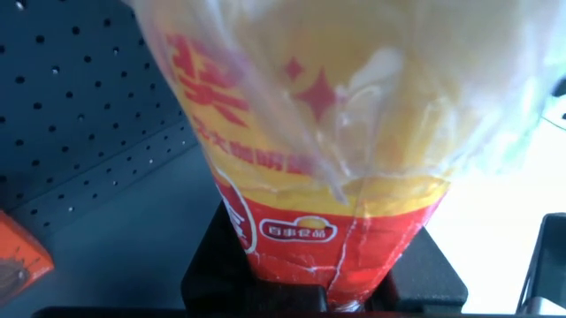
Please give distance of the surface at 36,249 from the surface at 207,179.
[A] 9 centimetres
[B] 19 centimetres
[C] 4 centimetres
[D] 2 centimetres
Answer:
B
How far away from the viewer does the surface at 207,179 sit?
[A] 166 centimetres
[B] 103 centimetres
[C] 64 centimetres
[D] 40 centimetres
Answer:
D
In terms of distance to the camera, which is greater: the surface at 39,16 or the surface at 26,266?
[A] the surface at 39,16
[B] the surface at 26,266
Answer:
B
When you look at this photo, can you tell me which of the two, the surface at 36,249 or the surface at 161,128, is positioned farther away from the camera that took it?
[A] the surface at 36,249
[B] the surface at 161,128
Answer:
B
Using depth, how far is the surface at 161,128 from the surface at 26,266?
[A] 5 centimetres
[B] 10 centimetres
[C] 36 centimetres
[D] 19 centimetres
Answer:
D
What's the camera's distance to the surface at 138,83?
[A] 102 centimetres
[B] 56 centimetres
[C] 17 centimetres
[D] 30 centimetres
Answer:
D
